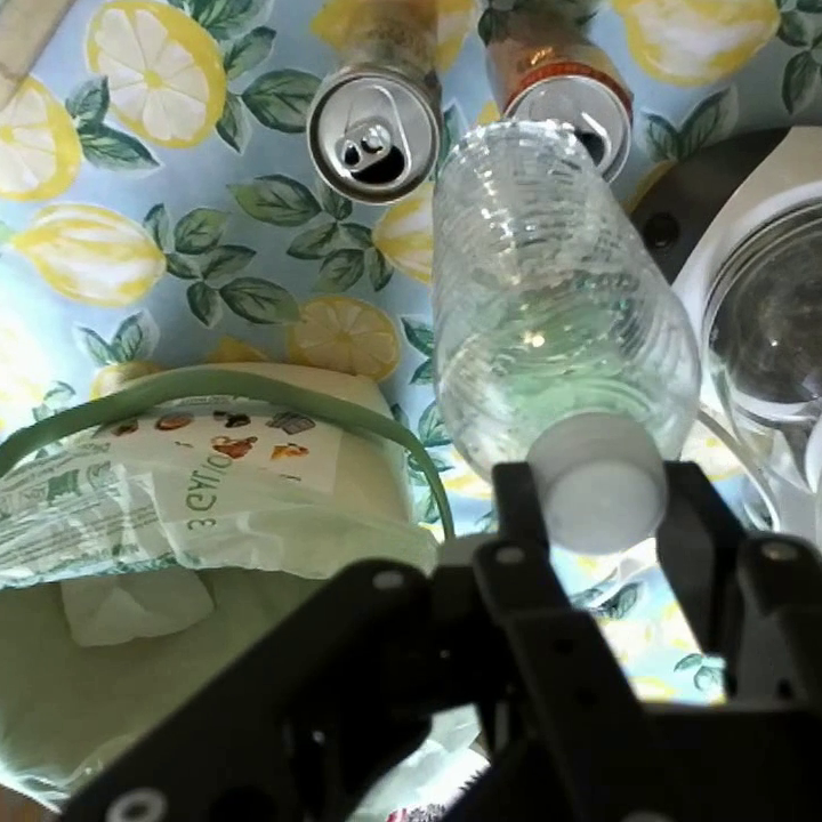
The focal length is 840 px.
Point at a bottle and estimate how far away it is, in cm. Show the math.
Pixel: (564, 338)
Opposite edges: (437, 343), (689, 330)
Apparent size = √((689 − 437)² + (343 − 330)²) = 252 px
True size ≈ 6.2 cm
Distance from the camera = focal length × true size / apparent size = 840 × 6.2 / 252 = 20.7 cm
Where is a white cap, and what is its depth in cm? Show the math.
Pixel: (595, 460)
Opposite edges: (581, 414), (620, 549)
Apparent size = √((620 − 581)² + (549 − 414)²) = 141 px
True size ≈ 2.8 cm
Distance from the camera = focal length × true size / apparent size = 840 × 2.8 / 141 = 16.7 cm
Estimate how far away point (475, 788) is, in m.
0.086
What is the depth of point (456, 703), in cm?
12.3
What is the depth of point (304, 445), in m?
0.487
